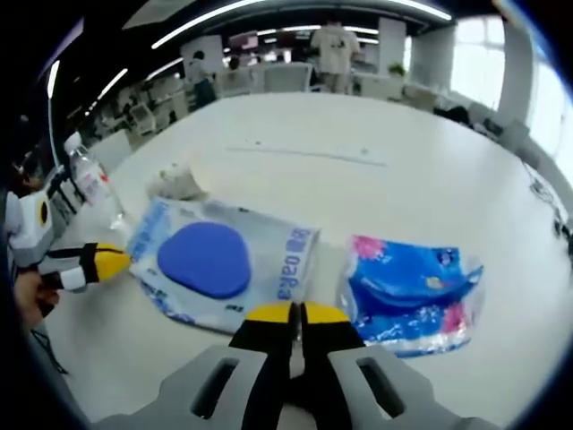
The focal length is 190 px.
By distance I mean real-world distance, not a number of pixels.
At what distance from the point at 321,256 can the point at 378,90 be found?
3067mm

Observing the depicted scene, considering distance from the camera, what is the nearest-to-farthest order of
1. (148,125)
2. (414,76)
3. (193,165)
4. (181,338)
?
(181,338)
(193,165)
(148,125)
(414,76)

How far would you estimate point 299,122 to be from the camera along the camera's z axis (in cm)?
42.0

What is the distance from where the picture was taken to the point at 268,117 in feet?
1.52

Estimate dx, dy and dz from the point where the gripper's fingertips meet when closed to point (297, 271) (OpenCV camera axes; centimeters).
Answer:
(-0.9, -1.3, 1.8)

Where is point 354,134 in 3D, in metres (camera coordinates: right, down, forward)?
(0.124, -0.177, 0.362)

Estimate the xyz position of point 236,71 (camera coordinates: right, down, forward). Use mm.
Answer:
(-831, -2091, 2006)

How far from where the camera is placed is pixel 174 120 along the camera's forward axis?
3.23m

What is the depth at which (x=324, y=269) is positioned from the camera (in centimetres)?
16.4

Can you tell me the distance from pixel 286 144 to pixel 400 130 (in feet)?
1.00

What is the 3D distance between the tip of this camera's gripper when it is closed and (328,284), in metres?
0.03

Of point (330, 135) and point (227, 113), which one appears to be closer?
point (330, 135)

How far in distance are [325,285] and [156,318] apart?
0.17m

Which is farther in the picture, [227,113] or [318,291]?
[227,113]

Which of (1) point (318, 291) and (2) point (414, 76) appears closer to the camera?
(1) point (318, 291)

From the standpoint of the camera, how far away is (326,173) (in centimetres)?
26.4

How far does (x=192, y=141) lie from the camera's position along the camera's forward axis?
400mm

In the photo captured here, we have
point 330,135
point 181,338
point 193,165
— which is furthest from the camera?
point 330,135

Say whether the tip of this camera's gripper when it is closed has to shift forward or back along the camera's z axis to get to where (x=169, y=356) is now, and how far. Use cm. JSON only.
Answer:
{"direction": "back", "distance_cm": 2.6}

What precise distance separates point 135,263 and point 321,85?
265.0 centimetres

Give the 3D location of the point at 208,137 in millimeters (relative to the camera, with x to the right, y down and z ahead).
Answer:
(-217, -201, 407)

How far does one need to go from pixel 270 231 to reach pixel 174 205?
0.14 metres

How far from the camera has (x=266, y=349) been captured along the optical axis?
64 millimetres

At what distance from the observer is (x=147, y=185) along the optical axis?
0.20 meters

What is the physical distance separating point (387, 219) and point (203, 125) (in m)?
0.56

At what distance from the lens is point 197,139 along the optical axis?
411 mm

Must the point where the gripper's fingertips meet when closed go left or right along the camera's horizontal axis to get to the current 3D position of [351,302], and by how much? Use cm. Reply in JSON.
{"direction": "right", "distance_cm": 2.8}
